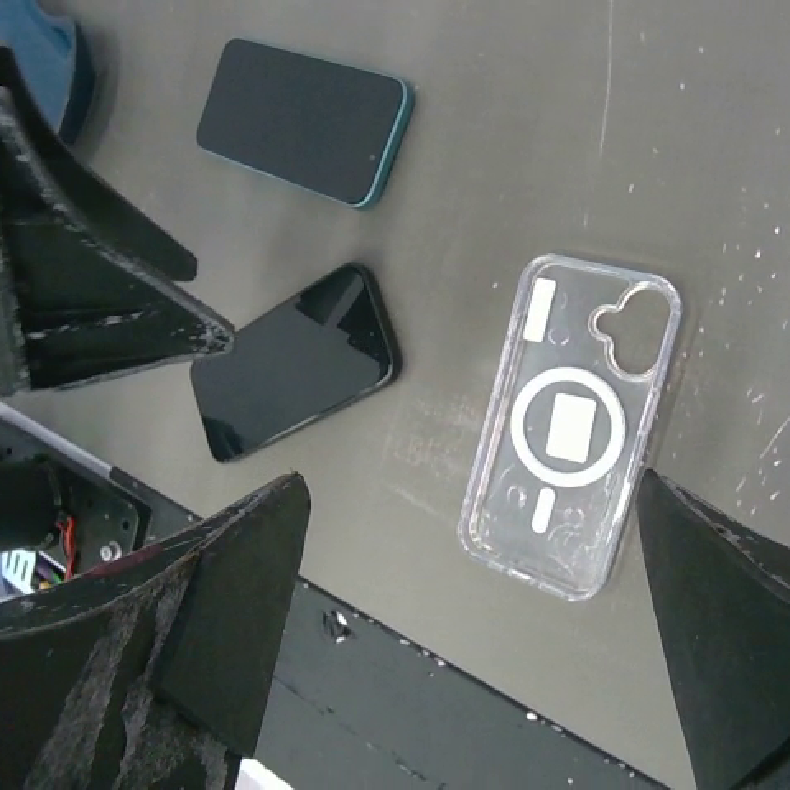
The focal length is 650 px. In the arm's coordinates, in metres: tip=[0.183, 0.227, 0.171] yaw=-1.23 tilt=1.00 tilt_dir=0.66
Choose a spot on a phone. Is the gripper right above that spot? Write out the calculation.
Phone: at (318, 124)
Spot straight below the gripper: (629, 461)
Gap right in the image ≈ -0.169 m
Gap up in the image ≈ 0.183 m
Image right, in the arm's axes = (cos(yaw), sin(yaw)) = (cos(-1.23), sin(-1.23)) = (0.334, -0.942)
Image up, in the arm's axes = (-sin(yaw), cos(yaw)) = (0.942, 0.334)
Move = gap right × image right + gap up × image up = -0.169 × (0.334, -0.942) + 0.183 × (0.942, 0.334) = (0.116, 0.220) m
Target = tip + move = (0.183, 0.227) + (0.116, 0.220) = (0.299, 0.447) m
Distance to move = √(0.116² + 0.220²) = 0.249 m
Lined up (within 0.02 m)? 0.249 ≥ 0.02, so no
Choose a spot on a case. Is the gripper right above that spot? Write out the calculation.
Case: at (571, 418)
Spot straight below the gripper: (629, 461)
Gap right in the image ≈ -0.027 m
Gap up in the image ≈ 0.019 m
Image right, in the arm's axes = (cos(yaw), sin(yaw)) = (cos(-1.23), sin(-1.23)) = (0.334, -0.942)
Image up, in the arm's axes = (-sin(yaw), cos(yaw)) = (0.942, 0.334)
Move = gap right × image right + gap up × image up = -0.027 × (0.334, -0.942) + 0.019 × (0.942, 0.334) = (0.009, 0.032) m
Target = tip + move = (0.183, 0.227) + (0.009, 0.032) = (0.192, 0.259) m
Distance to move = √(0.009² + 0.032²) = 0.033 m
Lined up (within 0.02 m)? 0.033 ≥ 0.02, so no
